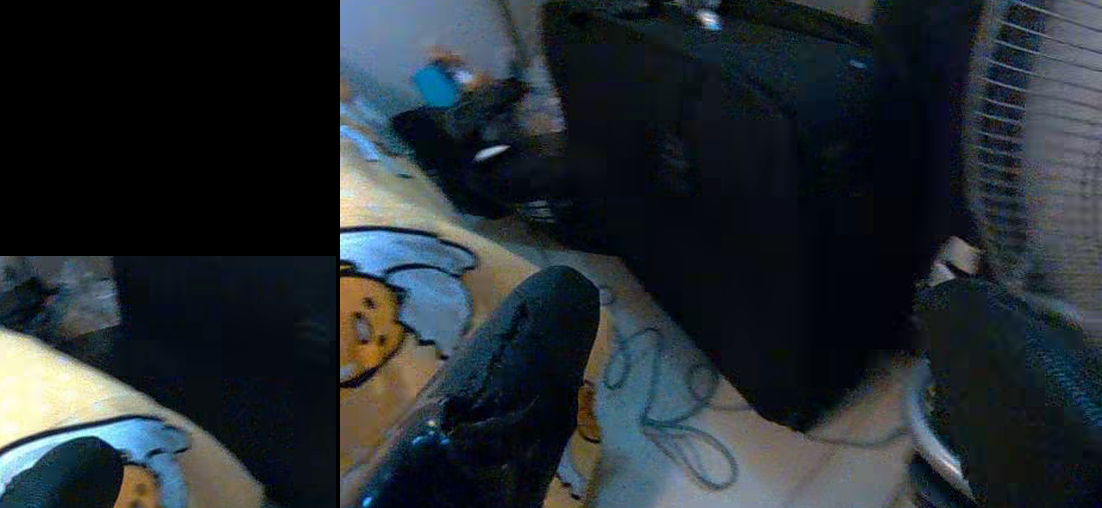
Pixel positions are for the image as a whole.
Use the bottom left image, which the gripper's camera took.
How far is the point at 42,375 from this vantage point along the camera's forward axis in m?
0.45

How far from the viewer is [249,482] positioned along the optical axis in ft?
2.10

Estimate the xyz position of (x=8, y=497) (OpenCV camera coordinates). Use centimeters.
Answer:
(-2.5, 1.8, 7.4)

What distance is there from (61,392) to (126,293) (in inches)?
23.19

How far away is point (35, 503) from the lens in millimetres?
71

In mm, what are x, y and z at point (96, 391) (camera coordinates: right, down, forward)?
(-66, 10, 441)

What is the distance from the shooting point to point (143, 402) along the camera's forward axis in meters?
0.47

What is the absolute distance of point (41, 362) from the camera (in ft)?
1.55

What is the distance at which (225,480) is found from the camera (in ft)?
1.91

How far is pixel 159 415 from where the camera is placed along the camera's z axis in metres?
0.48

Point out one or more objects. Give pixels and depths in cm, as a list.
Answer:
- suitcase [311, 329]: 67.2 cm

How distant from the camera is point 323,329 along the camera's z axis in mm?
657
